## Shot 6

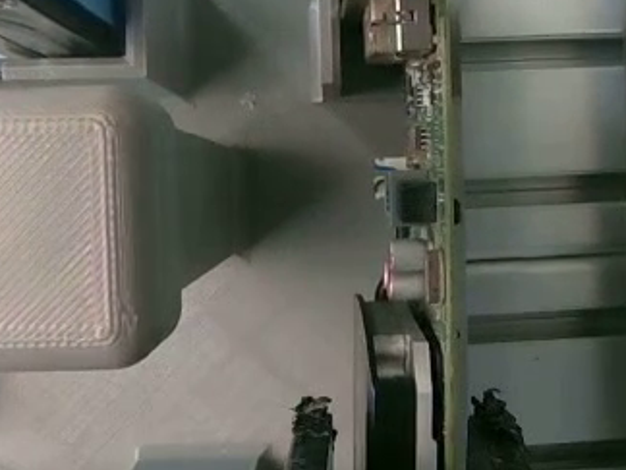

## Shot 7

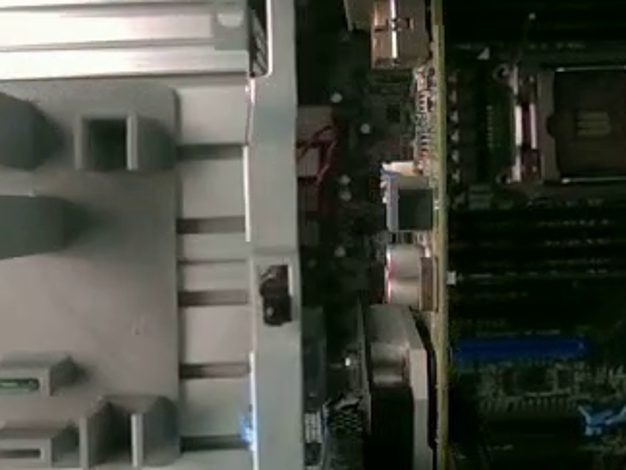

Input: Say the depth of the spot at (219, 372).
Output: 42.5 cm
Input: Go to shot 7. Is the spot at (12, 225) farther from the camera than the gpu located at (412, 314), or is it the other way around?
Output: the spot at (12, 225)
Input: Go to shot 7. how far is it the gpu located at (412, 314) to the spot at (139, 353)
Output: 29.4 cm
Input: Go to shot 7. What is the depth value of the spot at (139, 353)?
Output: 42.2 cm
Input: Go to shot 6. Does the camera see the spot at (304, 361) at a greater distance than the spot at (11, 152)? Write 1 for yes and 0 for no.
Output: 1
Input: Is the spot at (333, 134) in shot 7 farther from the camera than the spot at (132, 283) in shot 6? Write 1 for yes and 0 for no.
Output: 1
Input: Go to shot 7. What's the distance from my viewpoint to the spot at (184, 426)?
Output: 42.8 cm
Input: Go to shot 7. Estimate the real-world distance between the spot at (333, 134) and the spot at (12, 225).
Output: 15.5 cm
